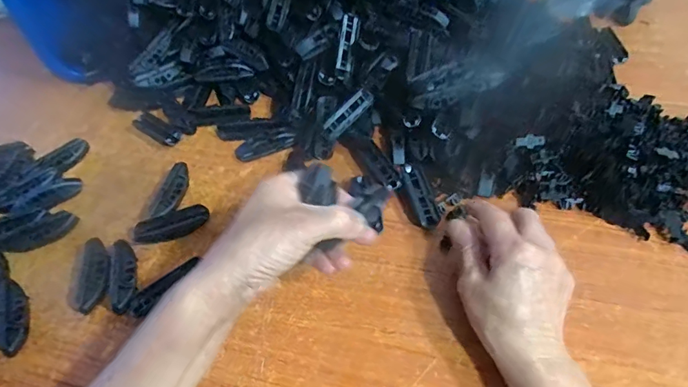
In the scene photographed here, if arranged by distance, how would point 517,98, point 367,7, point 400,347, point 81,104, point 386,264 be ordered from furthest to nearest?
point 81,104 → point 367,7 → point 517,98 → point 386,264 → point 400,347

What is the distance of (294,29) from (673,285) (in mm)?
465

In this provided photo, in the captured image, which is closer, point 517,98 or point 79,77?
point 517,98

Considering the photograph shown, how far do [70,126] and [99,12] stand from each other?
0.540 ft

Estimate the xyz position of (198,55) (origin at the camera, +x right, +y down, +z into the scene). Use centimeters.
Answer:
(-18.3, -17.4, 57.0)

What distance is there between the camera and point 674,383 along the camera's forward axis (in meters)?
0.34

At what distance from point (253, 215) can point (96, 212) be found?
24.3 centimetres

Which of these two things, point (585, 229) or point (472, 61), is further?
point (472, 61)

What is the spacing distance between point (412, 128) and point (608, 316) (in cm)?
24.9

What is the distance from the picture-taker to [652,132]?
421 mm

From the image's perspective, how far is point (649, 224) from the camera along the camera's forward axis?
1.373ft

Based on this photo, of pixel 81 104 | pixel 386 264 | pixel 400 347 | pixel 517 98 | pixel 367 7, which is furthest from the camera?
pixel 81 104

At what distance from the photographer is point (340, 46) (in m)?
0.50

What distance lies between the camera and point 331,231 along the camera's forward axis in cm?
32.6

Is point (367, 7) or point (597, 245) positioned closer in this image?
point (597, 245)

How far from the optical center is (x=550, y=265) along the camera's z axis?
1.105ft

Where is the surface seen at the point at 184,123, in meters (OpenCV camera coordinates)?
(-0.188, -0.082, 0.532)

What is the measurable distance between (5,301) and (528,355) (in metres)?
0.43

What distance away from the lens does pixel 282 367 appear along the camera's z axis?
36.2cm

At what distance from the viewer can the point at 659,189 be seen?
0.43 meters

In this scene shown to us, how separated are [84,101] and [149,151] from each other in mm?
142

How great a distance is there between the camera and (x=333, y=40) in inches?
20.14

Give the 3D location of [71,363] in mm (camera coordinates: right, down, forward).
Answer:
(-226, 141, 376)
